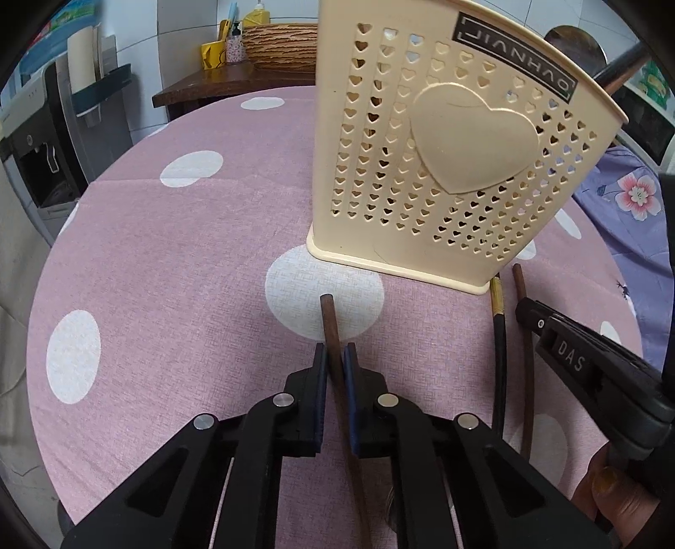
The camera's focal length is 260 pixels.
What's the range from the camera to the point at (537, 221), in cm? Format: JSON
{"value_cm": 10.5}
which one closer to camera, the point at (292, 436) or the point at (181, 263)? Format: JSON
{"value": "point at (292, 436)"}
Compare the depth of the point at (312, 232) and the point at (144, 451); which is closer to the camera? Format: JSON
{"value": "point at (144, 451)"}
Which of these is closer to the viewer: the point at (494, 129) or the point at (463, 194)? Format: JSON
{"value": "point at (494, 129)"}
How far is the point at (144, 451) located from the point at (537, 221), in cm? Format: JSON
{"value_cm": 24.0}
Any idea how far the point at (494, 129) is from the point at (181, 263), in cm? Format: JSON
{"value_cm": 18.8}
